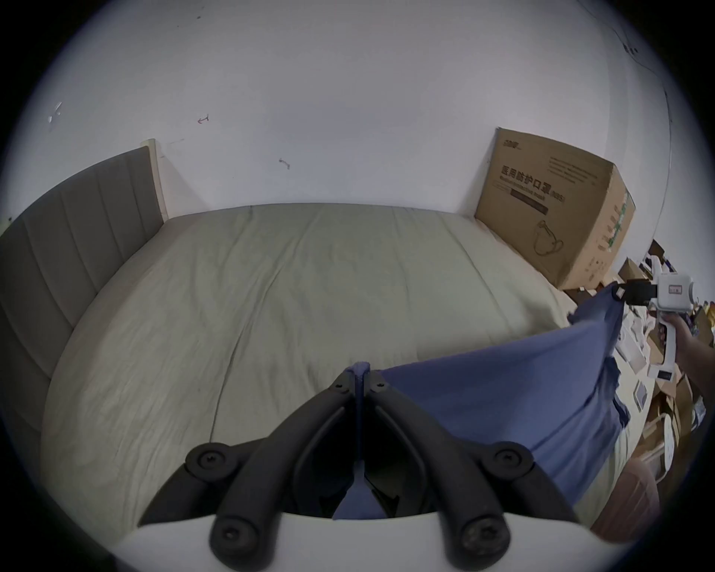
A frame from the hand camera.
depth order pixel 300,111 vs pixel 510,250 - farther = pixel 510,250
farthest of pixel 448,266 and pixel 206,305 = pixel 448,266
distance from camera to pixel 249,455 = 4.6 centimeters
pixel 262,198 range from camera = 75.8 centimeters
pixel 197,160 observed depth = 58.2 centimeters
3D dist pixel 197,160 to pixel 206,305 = 69.2 centimeters
